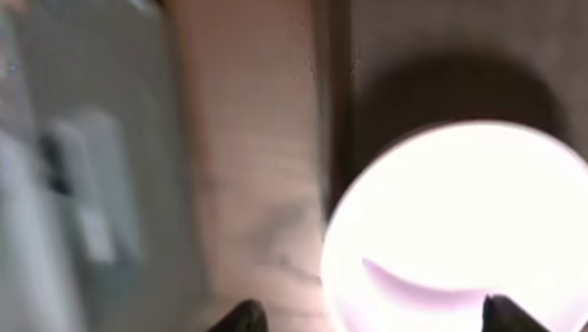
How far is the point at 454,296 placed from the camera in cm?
22.3

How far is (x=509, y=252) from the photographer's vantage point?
0.712 feet

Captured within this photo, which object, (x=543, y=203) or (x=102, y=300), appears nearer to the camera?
(x=102, y=300)

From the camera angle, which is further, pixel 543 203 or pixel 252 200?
pixel 252 200

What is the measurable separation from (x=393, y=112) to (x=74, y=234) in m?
0.136

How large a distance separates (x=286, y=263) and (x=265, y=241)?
0.016 m

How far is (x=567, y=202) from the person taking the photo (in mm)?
190

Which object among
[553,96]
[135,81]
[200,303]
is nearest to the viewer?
[135,81]

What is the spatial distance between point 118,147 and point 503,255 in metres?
0.176

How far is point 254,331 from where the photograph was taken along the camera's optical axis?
91 mm

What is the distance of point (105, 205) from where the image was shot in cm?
17.5

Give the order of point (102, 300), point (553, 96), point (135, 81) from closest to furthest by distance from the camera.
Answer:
point (102, 300)
point (135, 81)
point (553, 96)

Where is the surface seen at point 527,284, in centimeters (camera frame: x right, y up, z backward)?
(11.2, -5.8, -21.3)

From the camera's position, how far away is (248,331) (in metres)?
0.088

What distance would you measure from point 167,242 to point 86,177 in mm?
49

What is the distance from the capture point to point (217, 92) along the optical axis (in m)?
0.222

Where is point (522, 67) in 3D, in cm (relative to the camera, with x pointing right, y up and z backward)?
(10.5, 4.6, -20.3)

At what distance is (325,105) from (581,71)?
12.1 centimetres

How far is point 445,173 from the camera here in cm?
20.5

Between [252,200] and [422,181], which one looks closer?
[422,181]

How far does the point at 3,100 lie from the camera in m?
0.128

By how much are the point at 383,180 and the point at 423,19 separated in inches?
2.93

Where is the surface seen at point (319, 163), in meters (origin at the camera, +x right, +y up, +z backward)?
(0.013, 0.001, -0.227)
